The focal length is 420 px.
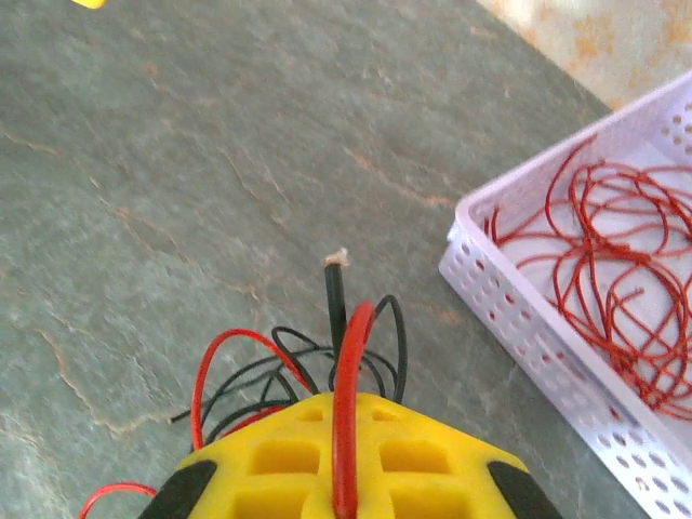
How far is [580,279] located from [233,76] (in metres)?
0.385

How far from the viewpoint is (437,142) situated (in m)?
0.422

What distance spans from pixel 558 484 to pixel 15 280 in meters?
0.399

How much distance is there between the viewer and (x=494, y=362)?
312 millimetres

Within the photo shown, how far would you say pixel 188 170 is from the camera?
36.7cm

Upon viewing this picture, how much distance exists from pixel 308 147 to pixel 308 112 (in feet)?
0.154

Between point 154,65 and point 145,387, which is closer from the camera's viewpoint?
point 145,387

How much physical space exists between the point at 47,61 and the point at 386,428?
50.7 centimetres

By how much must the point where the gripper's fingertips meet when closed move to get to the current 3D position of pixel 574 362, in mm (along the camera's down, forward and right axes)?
(27, 151, 130)

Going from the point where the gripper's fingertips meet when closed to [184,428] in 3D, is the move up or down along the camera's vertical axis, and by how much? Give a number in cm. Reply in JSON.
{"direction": "down", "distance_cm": 7.4}

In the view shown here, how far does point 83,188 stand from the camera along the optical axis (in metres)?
0.344

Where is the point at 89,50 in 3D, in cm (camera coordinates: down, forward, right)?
(-21.0, 42.7, -26.7)

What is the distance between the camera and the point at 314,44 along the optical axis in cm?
47.7

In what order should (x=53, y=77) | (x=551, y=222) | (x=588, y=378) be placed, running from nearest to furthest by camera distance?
1. (x=588, y=378)
2. (x=551, y=222)
3. (x=53, y=77)

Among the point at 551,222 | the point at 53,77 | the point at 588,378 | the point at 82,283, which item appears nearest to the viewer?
the point at 588,378

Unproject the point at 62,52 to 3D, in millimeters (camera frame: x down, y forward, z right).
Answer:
(-205, 421, -290)

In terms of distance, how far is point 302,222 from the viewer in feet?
1.160

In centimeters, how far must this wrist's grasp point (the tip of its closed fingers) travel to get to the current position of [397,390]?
20.5

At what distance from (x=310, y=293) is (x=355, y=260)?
4.7 centimetres

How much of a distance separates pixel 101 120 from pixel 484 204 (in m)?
0.345

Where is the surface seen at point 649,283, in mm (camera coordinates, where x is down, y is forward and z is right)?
(24, 361, 258)

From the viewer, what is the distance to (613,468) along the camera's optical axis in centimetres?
27.6

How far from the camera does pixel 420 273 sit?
0.343m

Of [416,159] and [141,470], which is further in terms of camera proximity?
[416,159]

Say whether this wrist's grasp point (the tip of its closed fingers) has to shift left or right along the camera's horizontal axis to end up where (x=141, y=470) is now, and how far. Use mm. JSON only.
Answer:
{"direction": "left", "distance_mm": 126}

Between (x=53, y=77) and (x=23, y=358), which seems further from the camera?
(x=53, y=77)

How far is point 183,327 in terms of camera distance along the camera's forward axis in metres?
0.297
